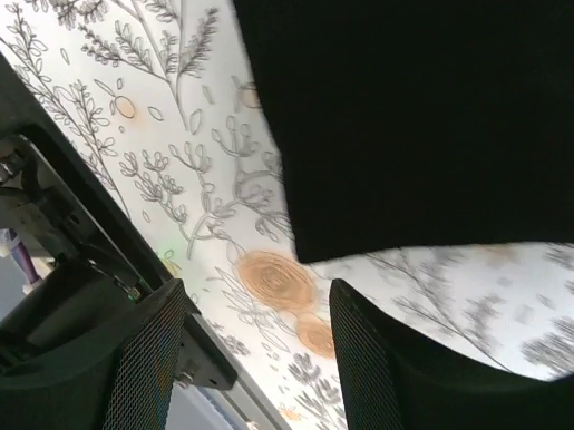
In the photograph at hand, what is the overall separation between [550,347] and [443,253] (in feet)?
0.18

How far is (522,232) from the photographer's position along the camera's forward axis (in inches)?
4.98

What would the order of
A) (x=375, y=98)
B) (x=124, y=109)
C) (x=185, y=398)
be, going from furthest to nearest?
(x=185, y=398) > (x=124, y=109) > (x=375, y=98)

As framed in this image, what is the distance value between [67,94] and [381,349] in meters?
0.15

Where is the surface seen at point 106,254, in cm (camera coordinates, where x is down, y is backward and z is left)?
(2.1, -23.1, 9.8)

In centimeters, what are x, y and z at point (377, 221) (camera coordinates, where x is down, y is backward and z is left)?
(0.2, -14.5, -2.9)

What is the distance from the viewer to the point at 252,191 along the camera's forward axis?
0.542 ft

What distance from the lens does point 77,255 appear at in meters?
0.24

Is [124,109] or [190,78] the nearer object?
[190,78]

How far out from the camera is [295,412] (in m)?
0.28

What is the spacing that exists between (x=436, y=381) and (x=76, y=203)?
0.660ft

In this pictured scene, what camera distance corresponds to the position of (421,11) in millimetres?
105

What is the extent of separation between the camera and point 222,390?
291mm

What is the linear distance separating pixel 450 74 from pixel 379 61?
0.058ft

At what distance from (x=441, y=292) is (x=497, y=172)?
5.9 cm

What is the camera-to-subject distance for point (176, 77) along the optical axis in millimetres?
145

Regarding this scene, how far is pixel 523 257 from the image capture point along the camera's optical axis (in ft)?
0.45

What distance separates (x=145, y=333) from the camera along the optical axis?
0.10 metres

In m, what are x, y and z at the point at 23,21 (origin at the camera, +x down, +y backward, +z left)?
(-0.070, -0.154, 0.095)

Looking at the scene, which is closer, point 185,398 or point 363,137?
point 363,137

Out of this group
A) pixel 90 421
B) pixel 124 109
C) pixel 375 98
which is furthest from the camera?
pixel 124 109

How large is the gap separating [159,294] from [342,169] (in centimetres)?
6.8

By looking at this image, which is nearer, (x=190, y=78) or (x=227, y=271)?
(x=190, y=78)
